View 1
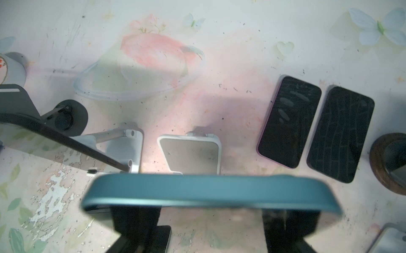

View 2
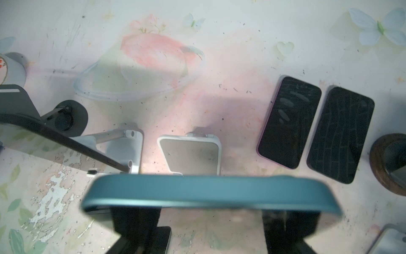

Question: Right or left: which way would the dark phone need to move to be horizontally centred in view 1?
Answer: left

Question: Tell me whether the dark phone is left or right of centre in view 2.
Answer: right

